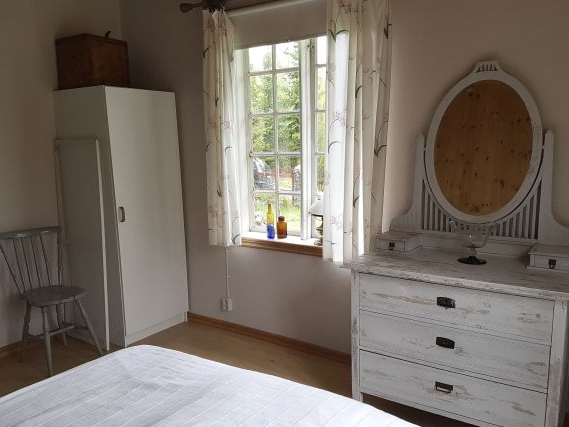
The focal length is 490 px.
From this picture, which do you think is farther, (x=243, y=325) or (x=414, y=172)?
(x=243, y=325)

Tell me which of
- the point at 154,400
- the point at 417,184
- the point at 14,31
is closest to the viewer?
the point at 154,400

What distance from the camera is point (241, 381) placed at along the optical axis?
1.43 metres

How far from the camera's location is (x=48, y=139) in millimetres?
3324

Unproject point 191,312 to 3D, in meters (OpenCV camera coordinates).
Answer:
(-0.72, 0.77, 3.74)

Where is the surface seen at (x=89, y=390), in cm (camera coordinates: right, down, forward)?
(-56, 51, 140)

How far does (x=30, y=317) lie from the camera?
327cm

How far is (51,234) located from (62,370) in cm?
94

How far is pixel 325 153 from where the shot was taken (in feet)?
9.33

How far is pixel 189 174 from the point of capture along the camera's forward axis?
3566 mm

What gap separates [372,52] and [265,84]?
90cm

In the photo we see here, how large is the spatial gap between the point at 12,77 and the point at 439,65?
2.62 m

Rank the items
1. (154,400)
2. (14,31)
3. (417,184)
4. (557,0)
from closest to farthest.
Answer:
(154,400) → (557,0) → (417,184) → (14,31)

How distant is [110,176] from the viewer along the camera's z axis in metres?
3.08

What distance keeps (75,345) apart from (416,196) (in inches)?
98.3

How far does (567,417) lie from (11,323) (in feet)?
10.8

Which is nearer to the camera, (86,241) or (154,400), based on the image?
(154,400)

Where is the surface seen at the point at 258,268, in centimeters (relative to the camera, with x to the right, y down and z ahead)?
(-18, 38, 333)

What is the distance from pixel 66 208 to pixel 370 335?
229cm

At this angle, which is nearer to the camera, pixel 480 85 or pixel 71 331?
pixel 480 85

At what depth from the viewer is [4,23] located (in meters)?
3.05

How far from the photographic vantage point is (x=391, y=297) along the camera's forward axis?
7.21 feet

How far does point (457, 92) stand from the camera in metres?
2.42
